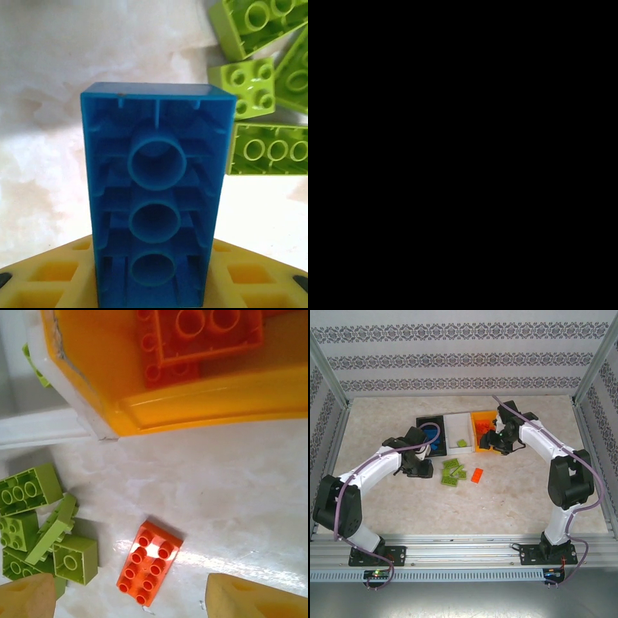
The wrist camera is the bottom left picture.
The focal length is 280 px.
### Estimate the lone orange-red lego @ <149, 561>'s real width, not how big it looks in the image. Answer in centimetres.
3.0 centimetres.

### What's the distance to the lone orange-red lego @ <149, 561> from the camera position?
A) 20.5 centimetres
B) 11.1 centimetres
A

